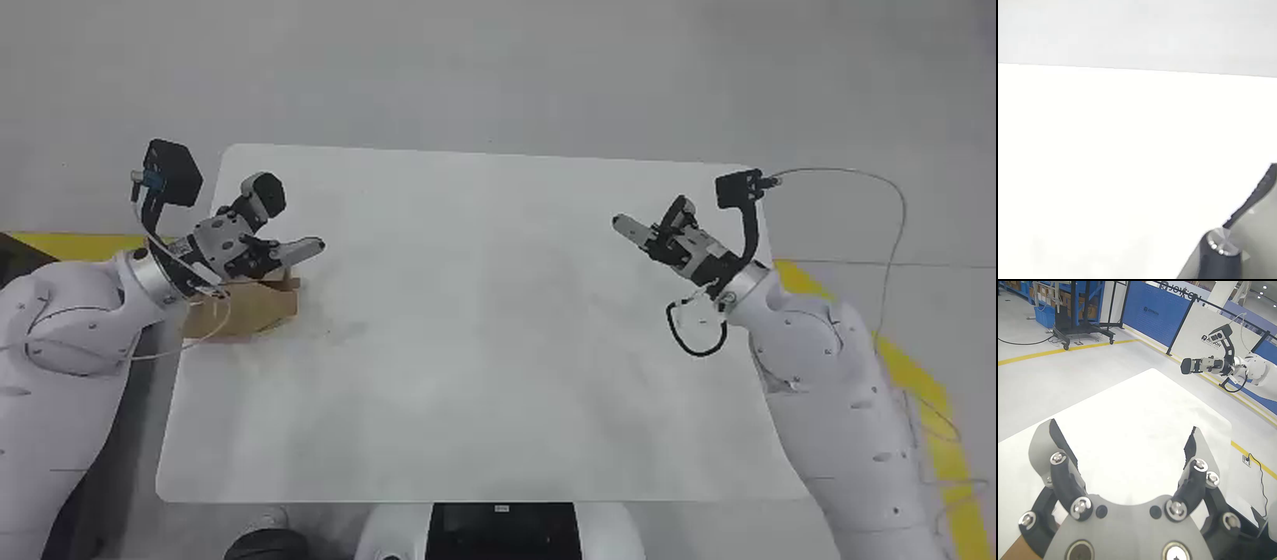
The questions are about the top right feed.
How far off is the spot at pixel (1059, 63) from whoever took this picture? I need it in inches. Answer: Around 62.4 inches.
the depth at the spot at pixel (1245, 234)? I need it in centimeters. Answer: Somewhere near 8.5 centimeters.
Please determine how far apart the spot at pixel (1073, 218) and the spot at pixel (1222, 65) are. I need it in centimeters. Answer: About 99.7 centimeters.
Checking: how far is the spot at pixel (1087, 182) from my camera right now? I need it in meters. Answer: Close to 0.384 meters.
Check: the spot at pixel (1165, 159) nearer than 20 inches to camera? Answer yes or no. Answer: yes
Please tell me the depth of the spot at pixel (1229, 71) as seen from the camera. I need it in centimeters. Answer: Estimated at 117.9 centimeters.
